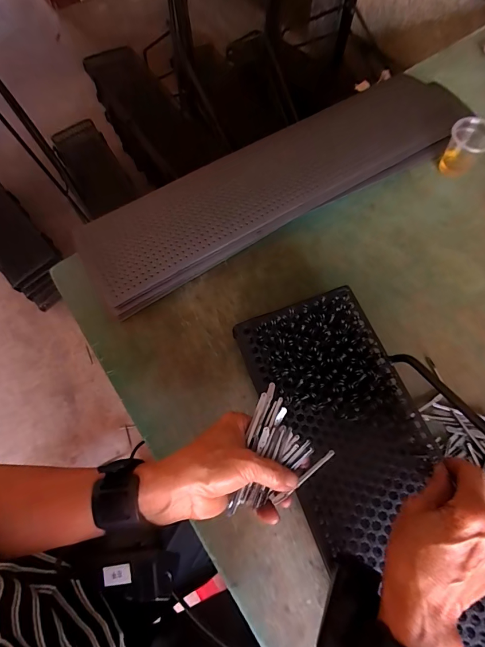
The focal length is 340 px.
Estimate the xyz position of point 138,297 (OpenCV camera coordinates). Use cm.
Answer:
(-13.6, -3.3, 44.8)

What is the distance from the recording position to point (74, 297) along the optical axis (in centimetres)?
46.3

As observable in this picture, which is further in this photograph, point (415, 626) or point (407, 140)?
point (407, 140)

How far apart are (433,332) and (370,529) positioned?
0.865 ft

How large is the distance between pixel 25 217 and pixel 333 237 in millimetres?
942

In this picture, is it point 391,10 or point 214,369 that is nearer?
point 214,369

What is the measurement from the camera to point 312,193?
49.2 cm

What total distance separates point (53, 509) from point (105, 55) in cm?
120.6

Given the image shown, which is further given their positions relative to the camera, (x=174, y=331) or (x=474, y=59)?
(x=474, y=59)

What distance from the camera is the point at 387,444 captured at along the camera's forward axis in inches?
13.10

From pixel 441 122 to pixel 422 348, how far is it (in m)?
0.359

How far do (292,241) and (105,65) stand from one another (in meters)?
0.922

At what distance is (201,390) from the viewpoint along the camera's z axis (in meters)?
0.416

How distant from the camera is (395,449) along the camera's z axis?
0.330m

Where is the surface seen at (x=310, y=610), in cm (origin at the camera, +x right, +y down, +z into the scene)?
(6.8, 28.5, 34.1)

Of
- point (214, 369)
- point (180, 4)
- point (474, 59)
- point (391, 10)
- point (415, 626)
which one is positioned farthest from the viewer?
point (391, 10)

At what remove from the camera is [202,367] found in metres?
0.430

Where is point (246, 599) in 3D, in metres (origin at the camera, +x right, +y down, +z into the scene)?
(0.004, 0.278, 0.345)

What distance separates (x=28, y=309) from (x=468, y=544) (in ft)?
3.920

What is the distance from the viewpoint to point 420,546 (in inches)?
9.46

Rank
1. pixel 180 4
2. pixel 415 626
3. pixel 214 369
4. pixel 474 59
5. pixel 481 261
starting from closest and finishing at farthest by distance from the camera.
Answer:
pixel 415 626, pixel 214 369, pixel 481 261, pixel 474 59, pixel 180 4

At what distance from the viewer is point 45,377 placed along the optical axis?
1.015m

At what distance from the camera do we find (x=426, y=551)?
0.236 m
